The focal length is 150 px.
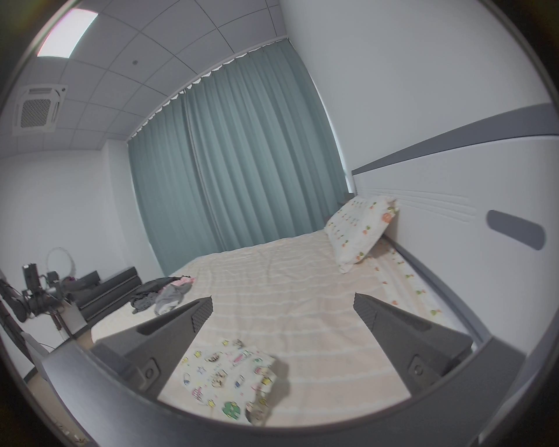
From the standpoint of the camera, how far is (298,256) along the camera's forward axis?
37.95 inches

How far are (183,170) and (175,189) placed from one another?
0.304 meters

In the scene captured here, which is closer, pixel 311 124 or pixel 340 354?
pixel 340 354

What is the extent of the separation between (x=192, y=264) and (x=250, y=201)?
3.254 ft

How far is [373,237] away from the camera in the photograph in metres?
0.617

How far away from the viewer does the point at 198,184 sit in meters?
1.814

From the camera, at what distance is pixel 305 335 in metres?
0.381

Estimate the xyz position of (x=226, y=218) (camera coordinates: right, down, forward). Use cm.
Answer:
(-67.1, -6.8, 184.8)

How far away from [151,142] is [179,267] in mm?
2145

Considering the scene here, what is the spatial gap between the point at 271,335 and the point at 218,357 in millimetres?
177

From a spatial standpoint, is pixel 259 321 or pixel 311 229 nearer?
pixel 259 321

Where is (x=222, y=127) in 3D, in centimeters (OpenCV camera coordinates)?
(-70.6, -119.6, 161.2)

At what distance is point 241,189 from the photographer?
5.724 feet

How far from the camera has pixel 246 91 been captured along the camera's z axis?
1.462 metres

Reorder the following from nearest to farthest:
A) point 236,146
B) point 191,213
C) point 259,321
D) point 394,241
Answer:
point 259,321
point 394,241
point 236,146
point 191,213

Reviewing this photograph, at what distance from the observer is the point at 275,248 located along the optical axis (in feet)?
4.190

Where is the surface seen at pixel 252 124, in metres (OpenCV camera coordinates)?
(-0.313, -1.155, 1.556)

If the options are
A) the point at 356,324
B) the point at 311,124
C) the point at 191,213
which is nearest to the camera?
the point at 356,324

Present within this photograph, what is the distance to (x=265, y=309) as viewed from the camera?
55.8cm

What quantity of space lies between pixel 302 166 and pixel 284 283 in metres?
1.296

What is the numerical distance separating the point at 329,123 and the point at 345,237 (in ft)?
4.349

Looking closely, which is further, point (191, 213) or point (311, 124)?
point (191, 213)

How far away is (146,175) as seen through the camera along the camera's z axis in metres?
1.942
